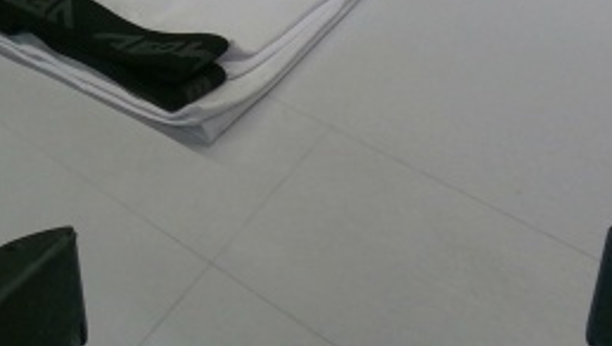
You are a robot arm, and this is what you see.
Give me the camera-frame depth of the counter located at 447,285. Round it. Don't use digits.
twenty-one centimetres
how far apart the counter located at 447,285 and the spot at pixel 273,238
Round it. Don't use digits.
seven centimetres
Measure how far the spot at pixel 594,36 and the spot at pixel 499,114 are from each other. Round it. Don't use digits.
nine centimetres
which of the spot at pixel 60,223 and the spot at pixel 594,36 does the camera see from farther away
the spot at pixel 594,36
